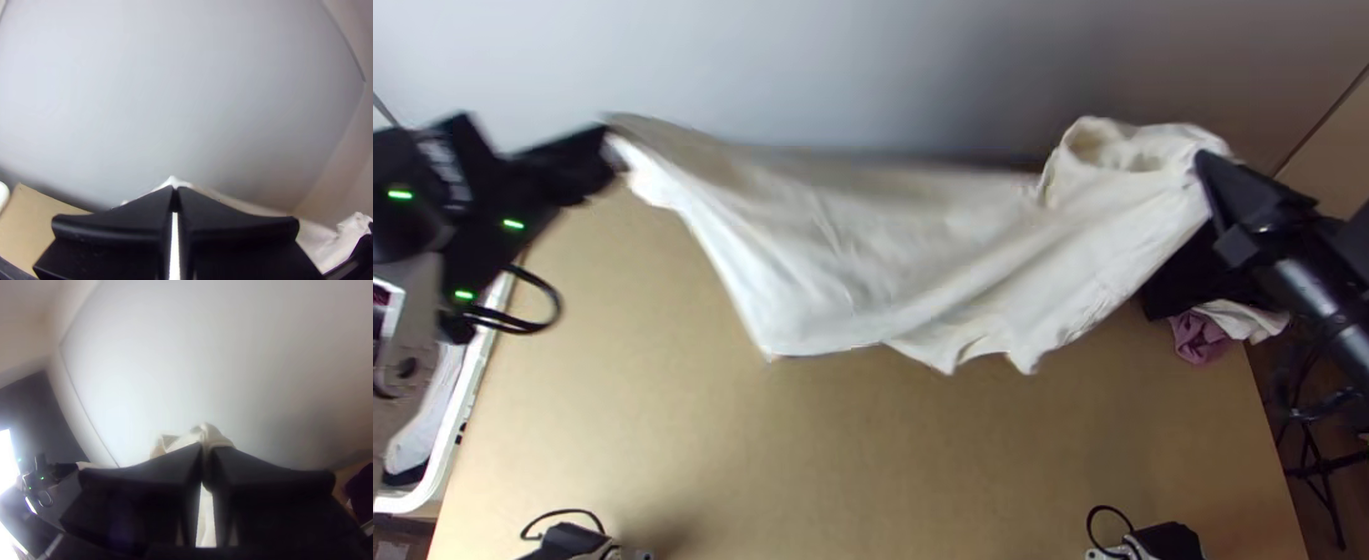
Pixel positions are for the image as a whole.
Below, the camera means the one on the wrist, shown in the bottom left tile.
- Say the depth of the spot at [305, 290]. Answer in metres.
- About 0.351m
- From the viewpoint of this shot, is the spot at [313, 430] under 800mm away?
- Yes
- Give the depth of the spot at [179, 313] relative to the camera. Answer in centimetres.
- About 58.3cm
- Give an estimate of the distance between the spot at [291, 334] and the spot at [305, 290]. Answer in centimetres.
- About 16.7cm
